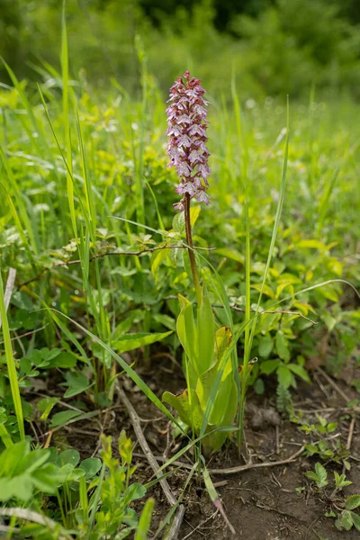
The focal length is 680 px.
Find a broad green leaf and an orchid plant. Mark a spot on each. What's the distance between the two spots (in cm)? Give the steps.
Broad green leaf: pixel (205, 335), depth ≈ 75.1 cm
Orchid plant: pixel (203, 325), depth ≈ 74.7 cm
Gap in the image plane ≈ 1.2 cm
Depth gap = 75.1 - 74.7 = 0.4 cm
Total distance = sqrt(gap in the image plane^2 + depth gap^2) = sqrt(1.2^2 + 0.4^2) = 1.3 cm
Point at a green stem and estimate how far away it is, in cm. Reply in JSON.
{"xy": [192, 250], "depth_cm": 74.4}
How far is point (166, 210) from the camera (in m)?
1.024
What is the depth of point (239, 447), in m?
0.810
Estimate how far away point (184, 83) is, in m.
0.717
